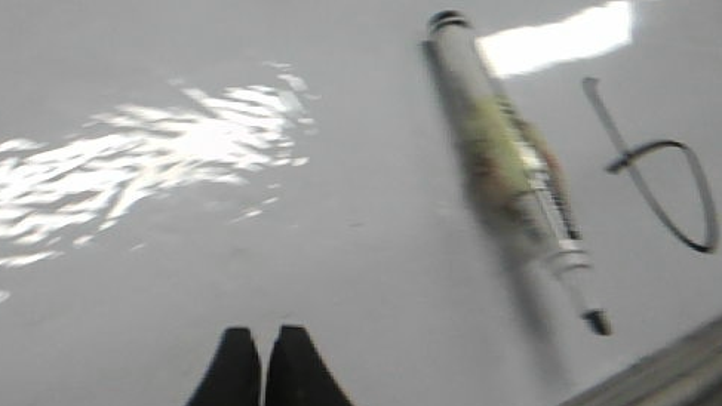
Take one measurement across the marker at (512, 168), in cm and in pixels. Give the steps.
Real span ~ 12.7 cm
Opposite edges: (430, 38), (604, 312)
Span in pixels = sqrt((604 - 430)**2 + (312 - 38)**2) = 325 px
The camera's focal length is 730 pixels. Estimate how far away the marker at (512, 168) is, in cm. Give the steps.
Distance = focal length * real span / span in pixels = 730 * 12.7 / 325 = 28.5 cm
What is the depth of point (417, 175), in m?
0.272
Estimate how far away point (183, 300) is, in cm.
22.0
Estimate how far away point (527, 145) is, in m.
0.267
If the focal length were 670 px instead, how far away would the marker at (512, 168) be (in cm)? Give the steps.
Distance = focal length * real span / span in pixels = 670 * 12.7 / 325 = 26.2 cm
